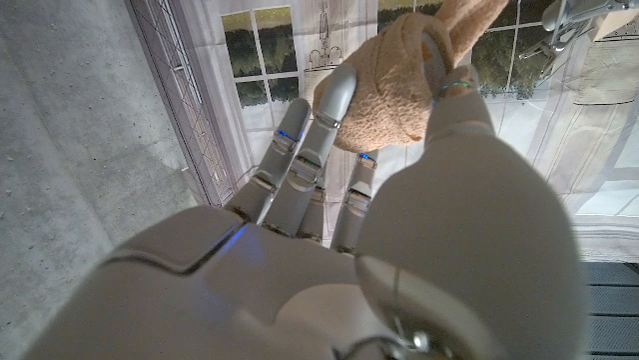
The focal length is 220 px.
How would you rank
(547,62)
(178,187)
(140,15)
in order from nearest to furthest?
(547,62), (140,15), (178,187)

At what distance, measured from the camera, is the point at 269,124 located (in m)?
0.620

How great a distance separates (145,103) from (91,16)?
19.8 cm

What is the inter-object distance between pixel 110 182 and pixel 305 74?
0.547 meters

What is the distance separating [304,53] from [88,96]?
501mm

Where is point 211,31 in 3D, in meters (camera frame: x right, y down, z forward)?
(-0.265, -0.340, 0.523)

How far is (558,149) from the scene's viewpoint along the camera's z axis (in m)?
0.502

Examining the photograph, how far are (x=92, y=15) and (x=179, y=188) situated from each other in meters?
0.470

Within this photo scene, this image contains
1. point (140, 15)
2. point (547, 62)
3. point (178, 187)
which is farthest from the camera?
point (178, 187)

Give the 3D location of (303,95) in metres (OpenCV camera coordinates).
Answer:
(-0.052, -0.215, 0.559)

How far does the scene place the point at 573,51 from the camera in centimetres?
43.0

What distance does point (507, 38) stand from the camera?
0.441 metres

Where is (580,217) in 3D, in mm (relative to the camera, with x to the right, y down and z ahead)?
(680, 73, 588)

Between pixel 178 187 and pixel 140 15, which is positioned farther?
pixel 178 187

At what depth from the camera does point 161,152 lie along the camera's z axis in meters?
0.719

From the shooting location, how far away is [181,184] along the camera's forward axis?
31.99 inches

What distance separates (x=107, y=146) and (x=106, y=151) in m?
0.013

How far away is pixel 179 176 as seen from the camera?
2.632ft

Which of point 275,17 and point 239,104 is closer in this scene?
point 275,17

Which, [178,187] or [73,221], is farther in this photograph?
[178,187]

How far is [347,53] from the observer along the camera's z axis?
19.71 inches

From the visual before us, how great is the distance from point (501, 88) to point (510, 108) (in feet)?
0.147

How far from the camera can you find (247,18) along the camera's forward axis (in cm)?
50.4
